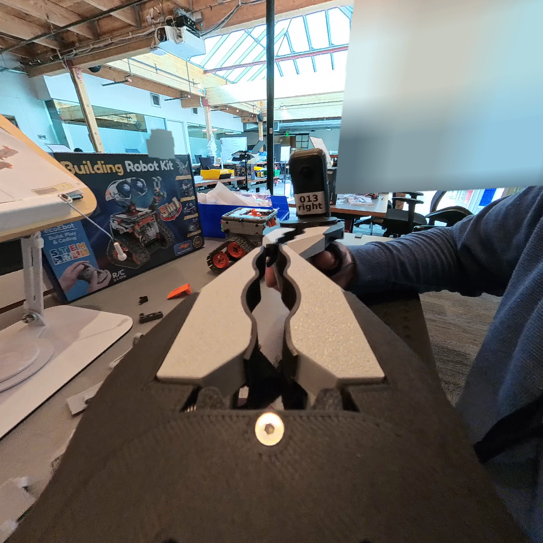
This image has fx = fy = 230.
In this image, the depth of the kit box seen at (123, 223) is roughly 0.428 metres.
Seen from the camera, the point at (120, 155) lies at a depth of 0.400 metres.
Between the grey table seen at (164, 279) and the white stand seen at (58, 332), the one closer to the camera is the white stand.
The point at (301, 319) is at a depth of 0.082 metres.
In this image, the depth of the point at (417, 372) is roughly 0.064 metres.
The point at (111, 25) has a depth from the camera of 4.238 metres.
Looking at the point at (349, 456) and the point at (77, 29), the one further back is the point at (77, 29).
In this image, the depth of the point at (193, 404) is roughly 0.060 metres.
